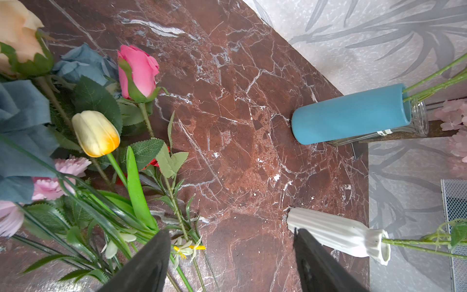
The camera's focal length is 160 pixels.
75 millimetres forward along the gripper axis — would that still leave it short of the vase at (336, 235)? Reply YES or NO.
YES
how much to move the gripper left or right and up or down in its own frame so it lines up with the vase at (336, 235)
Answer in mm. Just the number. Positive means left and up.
-197, -194
